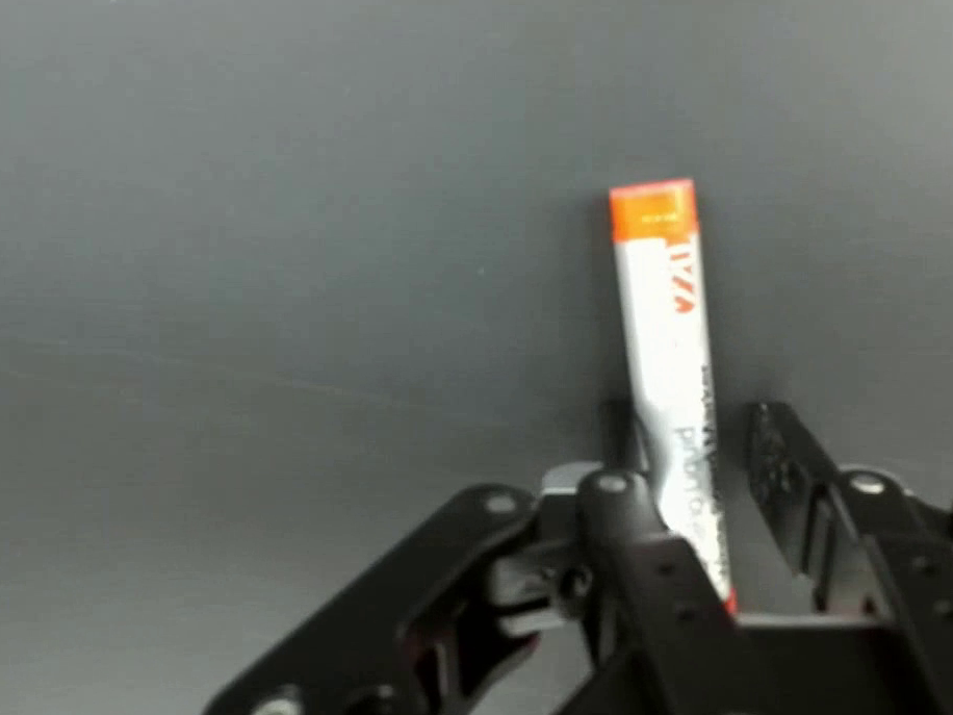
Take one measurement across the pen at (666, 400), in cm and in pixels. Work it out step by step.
True size: about 1.6 cm
Edge pixels: (634, 404), (713, 395)
Apparent size = sqrt((713 - 634)^2 + (404 - 395)^2) = 80 px
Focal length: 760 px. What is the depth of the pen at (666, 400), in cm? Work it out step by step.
Distance = focal length * true size / apparent size = 760 * 1.6 / 80 = 15.2 cm
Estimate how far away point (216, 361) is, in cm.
16.5
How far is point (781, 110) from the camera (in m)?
0.15
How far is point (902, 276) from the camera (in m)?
0.16
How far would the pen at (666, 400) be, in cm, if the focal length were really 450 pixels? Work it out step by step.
Distance = focal length * true size / apparent size = 450 * 1.6 / 80 = 9.0 cm
